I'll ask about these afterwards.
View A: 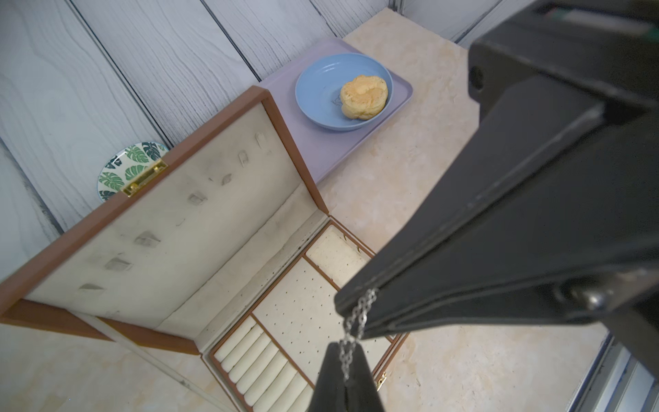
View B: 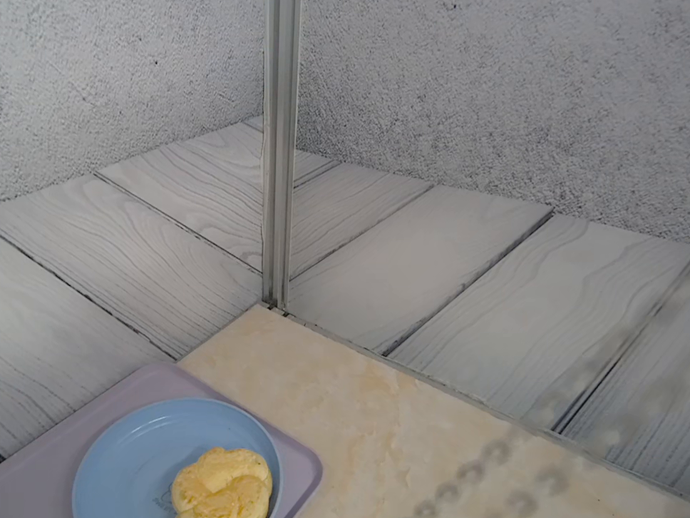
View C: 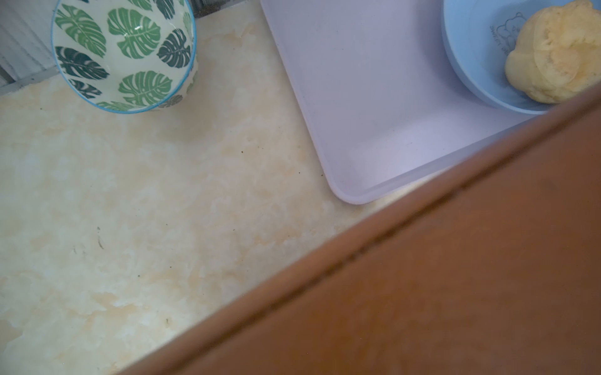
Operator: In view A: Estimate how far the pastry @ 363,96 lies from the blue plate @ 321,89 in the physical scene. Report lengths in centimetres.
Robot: around 12 cm
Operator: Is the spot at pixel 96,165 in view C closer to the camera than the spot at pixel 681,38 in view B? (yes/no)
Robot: yes
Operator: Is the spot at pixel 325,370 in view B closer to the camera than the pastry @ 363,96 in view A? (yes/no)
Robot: no
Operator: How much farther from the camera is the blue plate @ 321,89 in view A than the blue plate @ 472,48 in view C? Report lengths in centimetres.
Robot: 26 cm
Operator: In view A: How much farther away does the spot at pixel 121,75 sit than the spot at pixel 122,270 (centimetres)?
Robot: around 17 cm
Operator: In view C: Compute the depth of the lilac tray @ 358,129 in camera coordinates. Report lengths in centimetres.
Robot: around 24 cm
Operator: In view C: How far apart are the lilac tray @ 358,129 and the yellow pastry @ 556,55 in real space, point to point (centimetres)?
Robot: around 19 cm
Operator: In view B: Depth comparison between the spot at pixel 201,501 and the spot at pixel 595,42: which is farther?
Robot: the spot at pixel 595,42
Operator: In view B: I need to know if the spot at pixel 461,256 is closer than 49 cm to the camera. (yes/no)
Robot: no
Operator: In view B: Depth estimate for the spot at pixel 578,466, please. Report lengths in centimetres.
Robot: around 53 cm
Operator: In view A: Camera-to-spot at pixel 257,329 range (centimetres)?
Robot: around 27 cm
